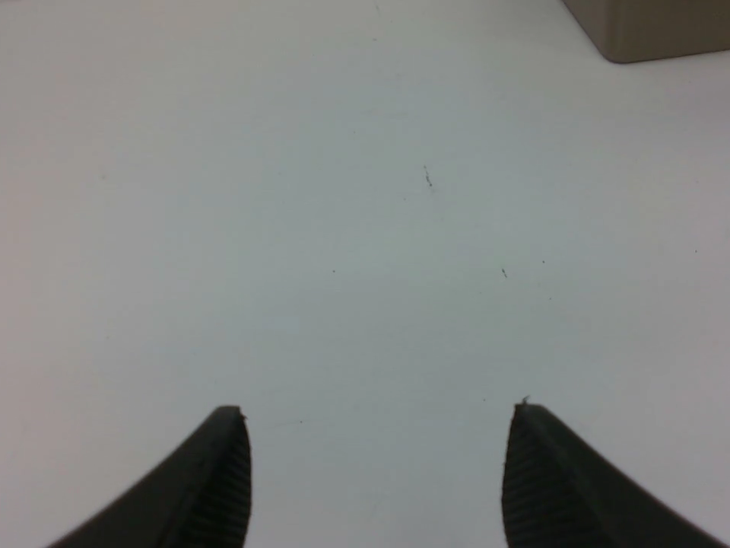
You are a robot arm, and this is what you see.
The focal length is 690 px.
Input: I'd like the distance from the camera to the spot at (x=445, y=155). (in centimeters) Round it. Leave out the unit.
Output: 36
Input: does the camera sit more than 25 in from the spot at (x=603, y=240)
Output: No
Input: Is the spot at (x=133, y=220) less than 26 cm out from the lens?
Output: No
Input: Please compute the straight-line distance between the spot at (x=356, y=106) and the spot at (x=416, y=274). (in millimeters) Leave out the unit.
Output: 131
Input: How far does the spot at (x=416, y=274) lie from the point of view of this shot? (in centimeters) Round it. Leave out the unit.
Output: 31
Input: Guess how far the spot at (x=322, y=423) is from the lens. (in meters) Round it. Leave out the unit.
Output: 0.26
